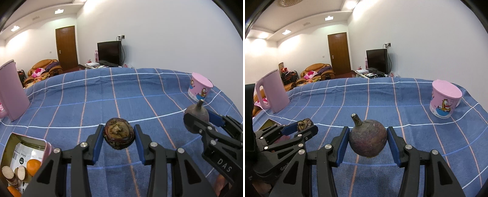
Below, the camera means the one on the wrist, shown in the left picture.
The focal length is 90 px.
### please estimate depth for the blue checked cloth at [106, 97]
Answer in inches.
About 10.9in from the camera.

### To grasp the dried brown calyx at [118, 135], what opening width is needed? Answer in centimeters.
Just about 3.5cm.

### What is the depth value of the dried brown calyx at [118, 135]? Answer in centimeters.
Around 10.1cm.

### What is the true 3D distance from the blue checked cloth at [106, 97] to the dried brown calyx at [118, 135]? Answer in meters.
My estimate is 0.187m.

